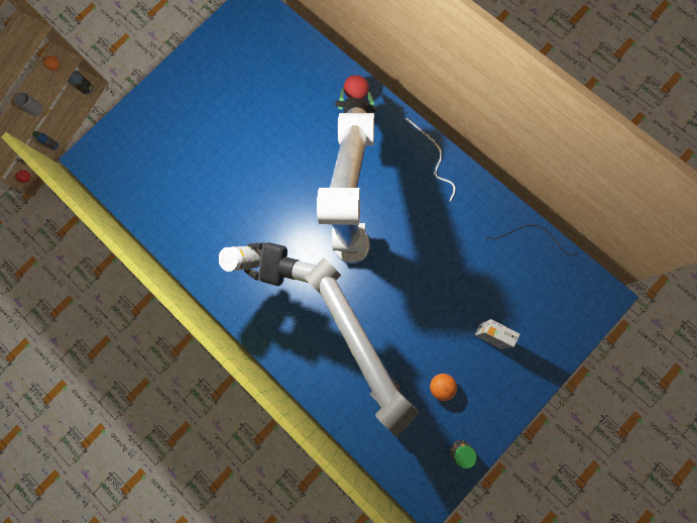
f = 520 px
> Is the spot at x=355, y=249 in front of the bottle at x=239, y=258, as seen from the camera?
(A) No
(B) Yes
A
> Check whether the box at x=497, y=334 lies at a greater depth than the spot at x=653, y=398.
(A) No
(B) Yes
A
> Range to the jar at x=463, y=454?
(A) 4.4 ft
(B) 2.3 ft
A
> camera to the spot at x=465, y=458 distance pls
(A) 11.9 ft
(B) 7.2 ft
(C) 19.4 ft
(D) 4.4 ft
D
